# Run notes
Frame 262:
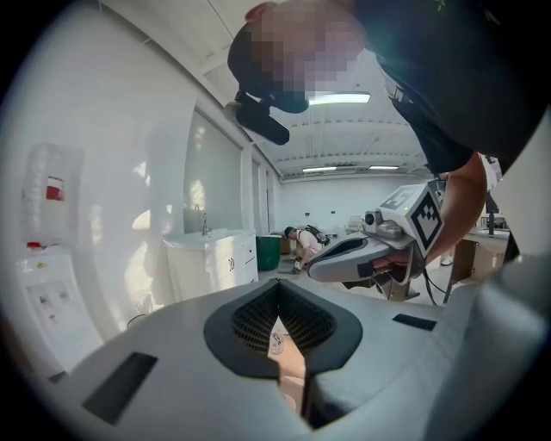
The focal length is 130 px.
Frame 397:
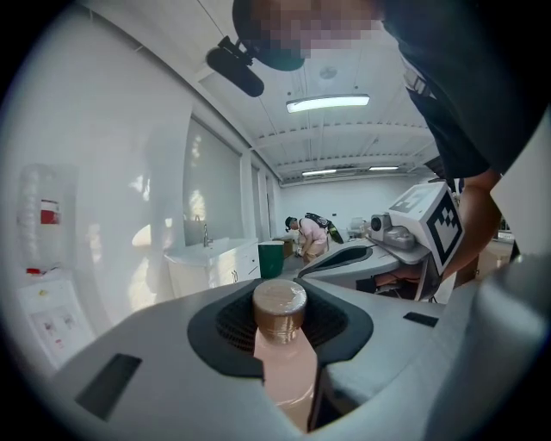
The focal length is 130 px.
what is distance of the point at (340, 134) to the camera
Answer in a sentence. Along the camera's viewing axis, the point at (340, 134) is 2.55 meters out.
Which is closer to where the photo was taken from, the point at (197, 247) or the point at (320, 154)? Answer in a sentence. Between the point at (197, 247) and the point at (320, 154), the lens is nearest to the point at (197, 247).
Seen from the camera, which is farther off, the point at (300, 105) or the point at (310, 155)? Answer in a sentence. Comparing the point at (310, 155) and the point at (300, 105), the more distant object is the point at (310, 155).
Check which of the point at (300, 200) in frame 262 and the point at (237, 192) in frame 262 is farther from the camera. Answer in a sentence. Between the point at (300, 200) in frame 262 and the point at (237, 192) in frame 262, the more distant from the lens is the point at (300, 200) in frame 262.
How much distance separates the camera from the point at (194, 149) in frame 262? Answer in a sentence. Seen from the camera, the point at (194, 149) in frame 262 lies at a depth of 1.56 meters.
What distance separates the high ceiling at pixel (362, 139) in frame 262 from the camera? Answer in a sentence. Measured from the camera, the high ceiling at pixel (362, 139) in frame 262 is 2.99 meters away.
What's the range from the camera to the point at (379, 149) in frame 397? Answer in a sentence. Seen from the camera, the point at (379, 149) in frame 397 lies at a depth of 3.34 meters.
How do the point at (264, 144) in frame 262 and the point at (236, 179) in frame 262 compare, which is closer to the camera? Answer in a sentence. Between the point at (264, 144) in frame 262 and the point at (236, 179) in frame 262, the one closer to the camera is the point at (236, 179) in frame 262.
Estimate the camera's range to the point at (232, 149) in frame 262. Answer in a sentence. The point at (232, 149) in frame 262 is at a depth of 2.57 meters.
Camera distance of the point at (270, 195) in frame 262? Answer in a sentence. The estimated depth of the point at (270, 195) in frame 262 from the camera is 4.83 meters.
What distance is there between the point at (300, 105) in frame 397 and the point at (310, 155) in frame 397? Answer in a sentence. The point at (310, 155) in frame 397 lies at a distance from the point at (300, 105) in frame 397 of about 2.65 meters.
